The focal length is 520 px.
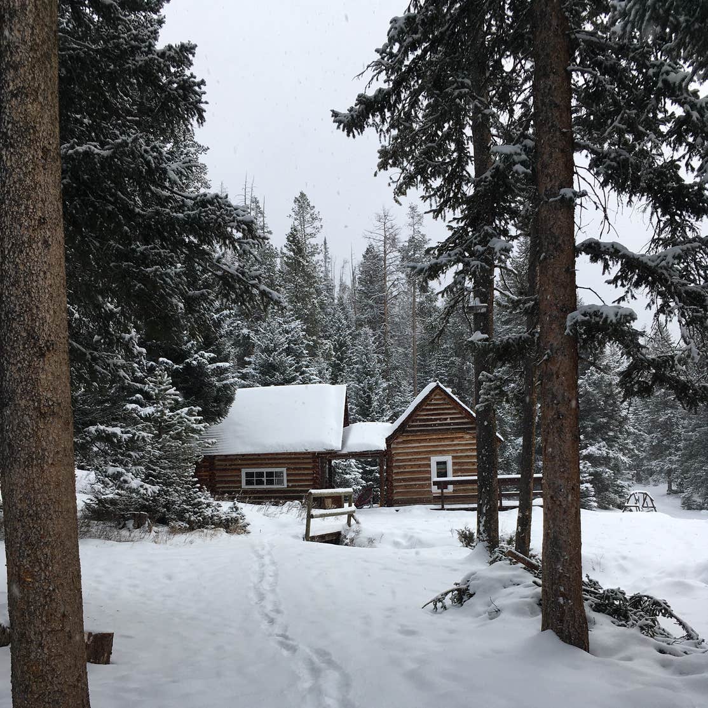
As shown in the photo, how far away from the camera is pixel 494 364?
6637 mm

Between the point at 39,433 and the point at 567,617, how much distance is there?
195 inches

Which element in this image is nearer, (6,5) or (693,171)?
(6,5)

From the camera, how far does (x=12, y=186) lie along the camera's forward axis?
3.62 metres

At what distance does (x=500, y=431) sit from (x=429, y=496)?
17601mm

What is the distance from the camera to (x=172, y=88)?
6516mm

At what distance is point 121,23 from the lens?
6379mm

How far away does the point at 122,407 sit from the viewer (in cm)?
1123

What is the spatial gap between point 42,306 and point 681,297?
601 centimetres

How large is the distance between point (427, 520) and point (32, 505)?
15727 mm

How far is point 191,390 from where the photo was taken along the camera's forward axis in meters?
22.1

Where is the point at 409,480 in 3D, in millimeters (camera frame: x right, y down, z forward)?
(2684, 6120, 25219)

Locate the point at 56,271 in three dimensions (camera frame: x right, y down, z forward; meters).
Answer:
(-2.10, -0.58, 3.69)

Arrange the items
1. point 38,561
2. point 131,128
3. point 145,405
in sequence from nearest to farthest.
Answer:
point 38,561
point 131,128
point 145,405

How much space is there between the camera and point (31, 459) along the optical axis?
344cm

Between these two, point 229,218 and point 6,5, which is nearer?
point 6,5

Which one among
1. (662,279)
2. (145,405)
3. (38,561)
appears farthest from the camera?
(145,405)

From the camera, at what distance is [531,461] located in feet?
33.2

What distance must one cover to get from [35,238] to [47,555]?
84.6 inches

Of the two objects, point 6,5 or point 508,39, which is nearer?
point 6,5

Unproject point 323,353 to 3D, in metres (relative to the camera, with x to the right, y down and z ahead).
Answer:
(-2.26, -0.07, 39.09)

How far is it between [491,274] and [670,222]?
10.2 ft

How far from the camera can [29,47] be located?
3799 mm
